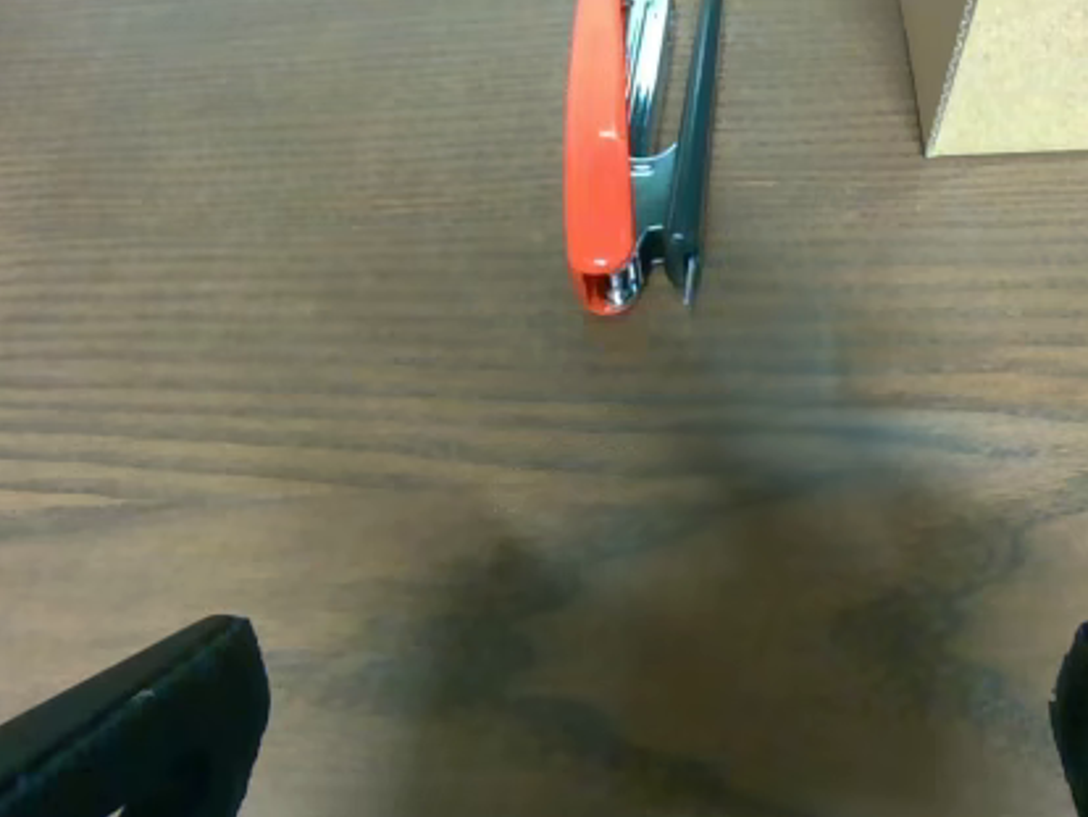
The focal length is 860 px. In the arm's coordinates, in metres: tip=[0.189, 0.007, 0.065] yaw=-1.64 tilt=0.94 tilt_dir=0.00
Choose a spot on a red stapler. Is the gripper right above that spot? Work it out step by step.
Red stapler: pixel (632, 182)
Going straight down, the gripper lands at: (679, 724)
Offset right in the picture ≈ -0.010 m
Offset up in the picture ≈ 0.116 m
Picture right, in the arm's axes = (cos(yaw), sin(yaw)) = (cos(-1.64), sin(-1.64)) = (-0.069, -0.998)
Picture up, in the arm's axes = (-sin(yaw), cos(yaw)) = (0.998, -0.069)
Move = offset right × picture right + offset up × picture up = -0.010 × (-0.069, -0.998) + 0.116 × (0.998, -0.069) = (0.116, 0.002) m
New position = tip + move = (0.189, 0.007) + (0.116, 0.002) = (0.305, 0.009) m
Length of the move = √(0.116² + 0.002²) = 0.116 m
Lined up (within 0.02 m)? 0.116 ≥ 0.02, so no
